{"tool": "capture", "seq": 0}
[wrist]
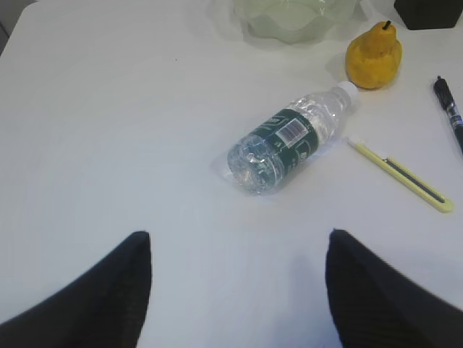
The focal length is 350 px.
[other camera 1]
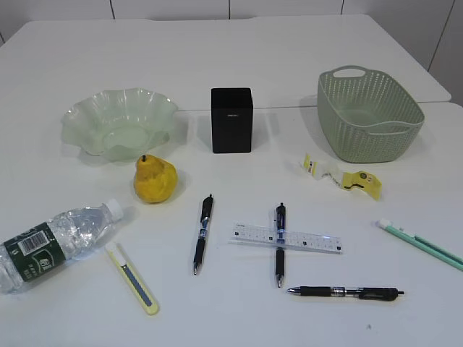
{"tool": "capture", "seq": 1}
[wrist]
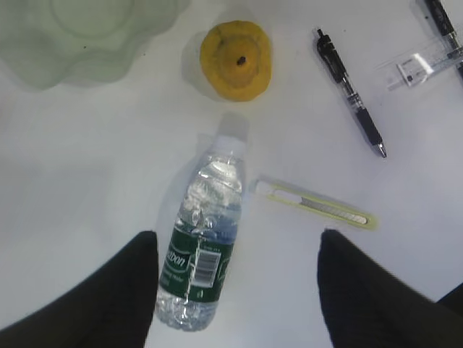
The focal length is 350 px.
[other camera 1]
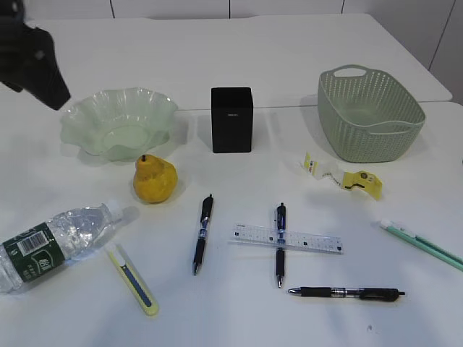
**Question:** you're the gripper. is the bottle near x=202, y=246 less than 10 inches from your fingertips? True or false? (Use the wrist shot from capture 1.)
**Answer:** True.

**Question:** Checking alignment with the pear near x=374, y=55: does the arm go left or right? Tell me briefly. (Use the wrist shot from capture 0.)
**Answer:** Right.

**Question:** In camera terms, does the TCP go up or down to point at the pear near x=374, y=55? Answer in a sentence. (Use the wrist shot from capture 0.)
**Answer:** Shift up, then it points at the pear near x=374, y=55.

